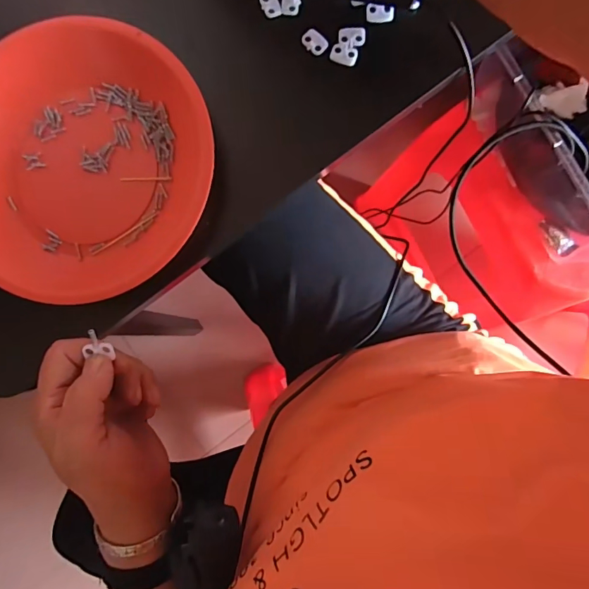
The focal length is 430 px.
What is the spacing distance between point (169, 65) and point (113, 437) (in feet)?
0.799

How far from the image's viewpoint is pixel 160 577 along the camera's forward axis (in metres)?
0.254

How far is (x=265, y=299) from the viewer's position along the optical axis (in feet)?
1.343

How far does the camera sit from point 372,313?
0.397 m

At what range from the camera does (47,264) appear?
0.304 meters

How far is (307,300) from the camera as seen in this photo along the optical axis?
39.7 centimetres

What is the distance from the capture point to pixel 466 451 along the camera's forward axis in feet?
0.650

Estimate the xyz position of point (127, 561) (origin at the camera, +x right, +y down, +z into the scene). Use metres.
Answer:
(-0.101, 0.162, 0.244)

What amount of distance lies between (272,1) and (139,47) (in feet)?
0.340

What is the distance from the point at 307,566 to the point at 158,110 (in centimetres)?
31.0

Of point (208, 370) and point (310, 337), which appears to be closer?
point (310, 337)

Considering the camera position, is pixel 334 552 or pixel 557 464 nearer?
pixel 557 464

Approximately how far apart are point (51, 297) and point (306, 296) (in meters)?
0.209

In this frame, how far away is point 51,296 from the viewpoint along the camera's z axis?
0.932 ft

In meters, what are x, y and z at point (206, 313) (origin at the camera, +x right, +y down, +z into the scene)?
(-0.220, 0.048, 1.045)

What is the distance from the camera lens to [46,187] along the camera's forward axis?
1.031 ft

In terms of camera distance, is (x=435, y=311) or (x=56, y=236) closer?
(x=56, y=236)

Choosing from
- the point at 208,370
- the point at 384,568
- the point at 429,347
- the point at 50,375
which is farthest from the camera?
the point at 208,370

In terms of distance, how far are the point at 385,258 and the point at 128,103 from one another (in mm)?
253

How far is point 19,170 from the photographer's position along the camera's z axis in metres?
0.315

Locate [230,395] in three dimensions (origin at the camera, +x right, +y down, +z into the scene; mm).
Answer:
(-162, 253, 1044)

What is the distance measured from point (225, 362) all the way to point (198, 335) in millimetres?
95

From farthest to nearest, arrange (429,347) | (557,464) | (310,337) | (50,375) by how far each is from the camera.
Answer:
(310,337)
(429,347)
(50,375)
(557,464)
